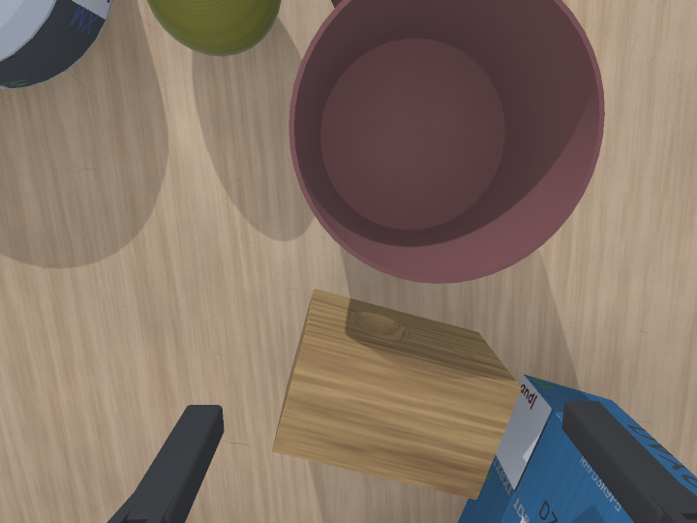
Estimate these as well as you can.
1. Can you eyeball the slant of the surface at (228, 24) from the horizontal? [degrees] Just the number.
51
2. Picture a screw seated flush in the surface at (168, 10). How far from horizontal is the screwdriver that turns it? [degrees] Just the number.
42
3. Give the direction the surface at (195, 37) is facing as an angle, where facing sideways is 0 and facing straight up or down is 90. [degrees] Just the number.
27
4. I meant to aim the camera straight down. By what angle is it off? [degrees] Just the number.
13
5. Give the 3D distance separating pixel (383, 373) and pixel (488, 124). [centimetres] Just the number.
9.1
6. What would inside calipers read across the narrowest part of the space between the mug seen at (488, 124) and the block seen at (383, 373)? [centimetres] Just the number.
2.7
